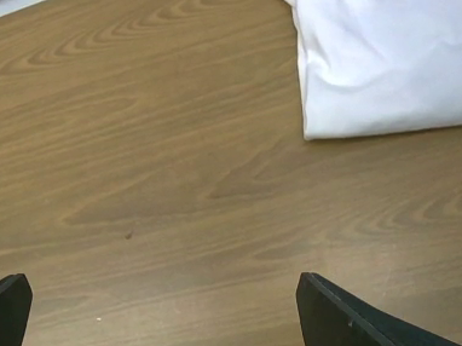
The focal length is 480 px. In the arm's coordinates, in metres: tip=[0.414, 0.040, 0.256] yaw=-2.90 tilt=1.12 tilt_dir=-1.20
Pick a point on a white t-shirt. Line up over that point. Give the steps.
White t-shirt: pixel (419, 27)
Spot straight below the gripper: (252, 314)
Error right in the picture ≈ 0.140 m
Error up in the picture ≈ 0.209 m
Picture right, in the arm's axes = (cos(yaw), sin(yaw)) = (cos(-2.90), sin(-2.90)) = (-0.971, -0.239)
Picture up, in the arm's axes = (-sin(yaw), cos(yaw)) = (0.239, -0.971)
Move = error right × picture right + error up × picture up = 0.140 × (-0.971, -0.239) + 0.209 × (0.239, -0.971) = (-0.086, -0.236) m
New position = tip + move = (0.414, 0.040) + (-0.086, -0.236) = (0.328, -0.196) m
Length of the move = √((-0.086)² + (-0.236)²) = 0.251 m
Already lined up (within 0.02 m)? 0.251 ≥ 0.02, so no
